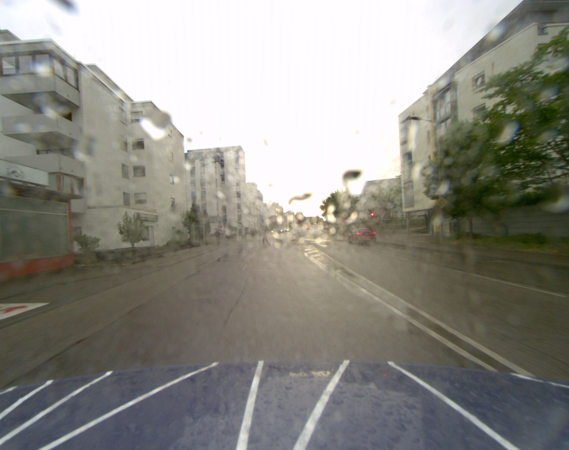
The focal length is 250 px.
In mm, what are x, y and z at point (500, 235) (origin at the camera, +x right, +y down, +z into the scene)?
(14024, 741, 18120)

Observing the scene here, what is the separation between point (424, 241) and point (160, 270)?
2210 centimetres

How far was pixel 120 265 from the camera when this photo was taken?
11.8 m

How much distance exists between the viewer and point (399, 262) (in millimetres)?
12107

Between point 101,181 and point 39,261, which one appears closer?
point 39,261

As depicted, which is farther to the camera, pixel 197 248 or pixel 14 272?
pixel 197 248

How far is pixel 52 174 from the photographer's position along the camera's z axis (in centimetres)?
1584

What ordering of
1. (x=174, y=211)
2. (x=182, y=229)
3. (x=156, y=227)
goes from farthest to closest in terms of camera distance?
(x=182, y=229)
(x=174, y=211)
(x=156, y=227)

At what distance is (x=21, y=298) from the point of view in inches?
234

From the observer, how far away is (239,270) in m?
10.6

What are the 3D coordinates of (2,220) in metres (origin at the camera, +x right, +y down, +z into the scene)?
(-9.92, -0.15, 7.96)

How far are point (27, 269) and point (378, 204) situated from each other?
54923 millimetres

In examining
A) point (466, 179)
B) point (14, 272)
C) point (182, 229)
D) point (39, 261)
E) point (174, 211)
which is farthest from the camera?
point (182, 229)

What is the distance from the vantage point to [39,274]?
30.0 feet

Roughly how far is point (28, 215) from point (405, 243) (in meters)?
24.4

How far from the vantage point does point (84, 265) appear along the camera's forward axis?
35.2 feet

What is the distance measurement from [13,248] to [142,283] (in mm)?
5188

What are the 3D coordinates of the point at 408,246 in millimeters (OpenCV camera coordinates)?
(9207, 1648, 20077)

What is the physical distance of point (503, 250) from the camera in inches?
552

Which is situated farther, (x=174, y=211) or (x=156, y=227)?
(x=174, y=211)

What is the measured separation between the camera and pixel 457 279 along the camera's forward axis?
823 cm

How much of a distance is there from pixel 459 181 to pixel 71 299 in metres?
20.7

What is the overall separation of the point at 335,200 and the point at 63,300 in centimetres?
5860
